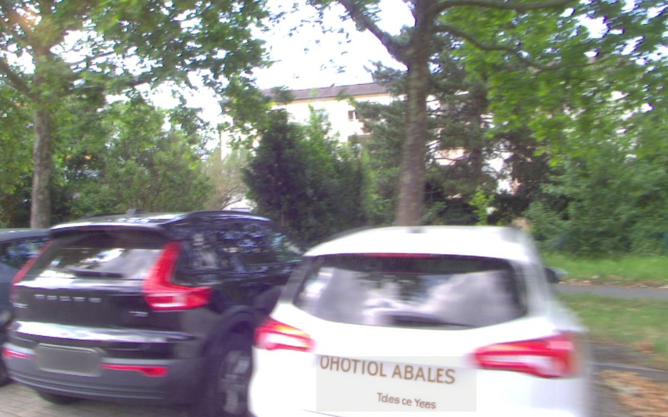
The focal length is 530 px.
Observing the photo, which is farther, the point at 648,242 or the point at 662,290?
the point at 648,242

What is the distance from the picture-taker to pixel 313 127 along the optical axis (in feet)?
57.7

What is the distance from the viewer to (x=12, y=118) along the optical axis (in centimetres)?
2026

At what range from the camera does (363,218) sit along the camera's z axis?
16.2m

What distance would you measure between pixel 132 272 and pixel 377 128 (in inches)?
868

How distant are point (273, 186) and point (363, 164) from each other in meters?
2.94

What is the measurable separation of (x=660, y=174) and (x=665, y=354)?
448 inches

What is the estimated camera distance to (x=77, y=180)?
125ft

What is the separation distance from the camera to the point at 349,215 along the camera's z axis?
16341 mm

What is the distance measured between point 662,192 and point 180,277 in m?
18.7

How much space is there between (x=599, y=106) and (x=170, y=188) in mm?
15753

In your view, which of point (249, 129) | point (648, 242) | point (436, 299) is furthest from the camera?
point (648, 242)

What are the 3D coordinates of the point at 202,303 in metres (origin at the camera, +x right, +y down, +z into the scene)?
(-0.91, 0.63, 3.56)

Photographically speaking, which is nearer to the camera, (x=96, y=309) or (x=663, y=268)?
(x=96, y=309)

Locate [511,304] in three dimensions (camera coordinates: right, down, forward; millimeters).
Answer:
(833, 440, 2617)

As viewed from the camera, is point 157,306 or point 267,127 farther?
point 267,127

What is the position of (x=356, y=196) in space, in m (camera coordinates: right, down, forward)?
(0.64, -0.35, 16.59)

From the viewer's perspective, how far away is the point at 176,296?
11.5 feet

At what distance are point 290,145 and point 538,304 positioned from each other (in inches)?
569

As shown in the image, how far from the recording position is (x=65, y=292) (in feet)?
11.0

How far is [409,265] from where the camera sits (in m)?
2.70

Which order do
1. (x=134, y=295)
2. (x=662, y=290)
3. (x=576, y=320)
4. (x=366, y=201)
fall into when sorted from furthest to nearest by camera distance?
1. (x=366, y=201)
2. (x=662, y=290)
3. (x=134, y=295)
4. (x=576, y=320)

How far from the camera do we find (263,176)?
15.7 metres
